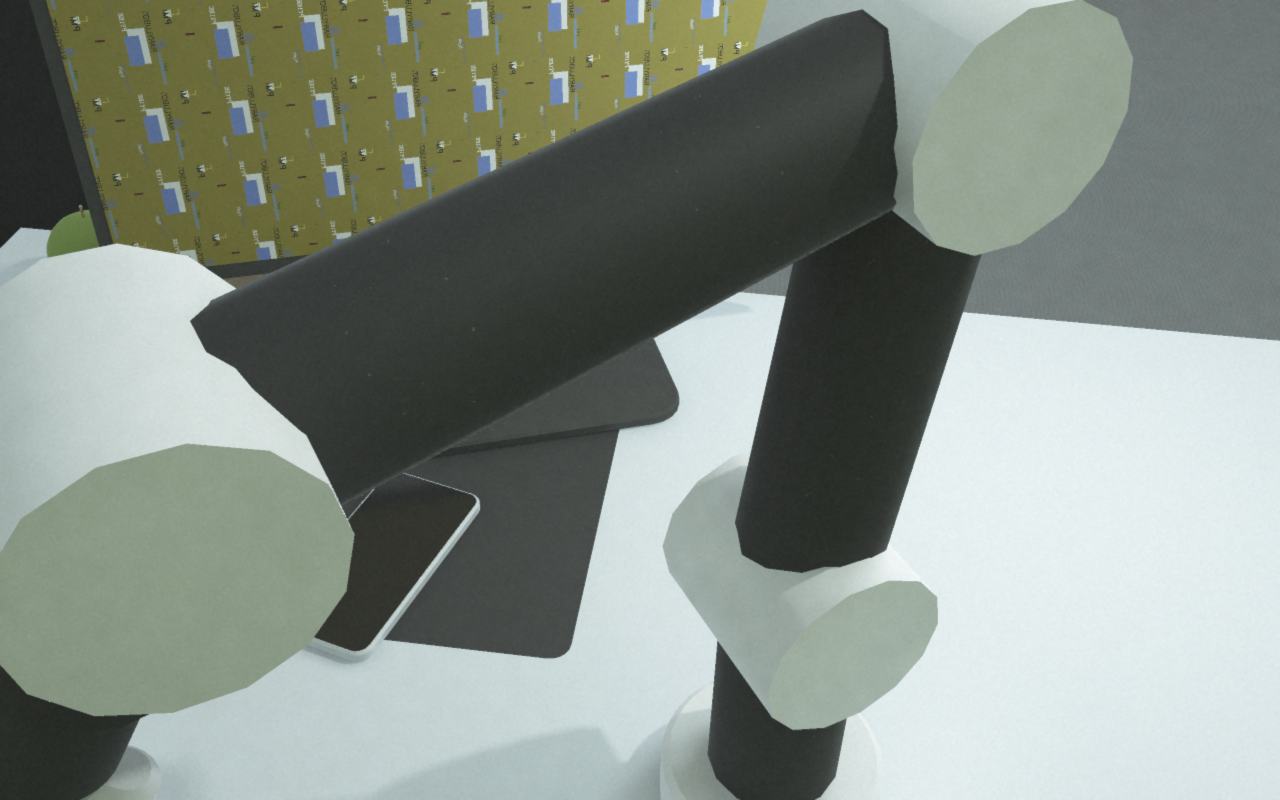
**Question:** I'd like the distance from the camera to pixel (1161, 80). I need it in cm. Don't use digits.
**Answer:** three hundred fourteen centimetres

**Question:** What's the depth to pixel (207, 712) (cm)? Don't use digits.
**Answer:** seventy-three centimetres

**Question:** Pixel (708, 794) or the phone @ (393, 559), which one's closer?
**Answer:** pixel (708, 794)

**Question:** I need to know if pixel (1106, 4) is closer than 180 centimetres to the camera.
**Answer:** no

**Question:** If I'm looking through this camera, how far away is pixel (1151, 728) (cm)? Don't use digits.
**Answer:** seventy-three centimetres

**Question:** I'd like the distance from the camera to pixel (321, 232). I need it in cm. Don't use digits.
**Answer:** eighty-six centimetres

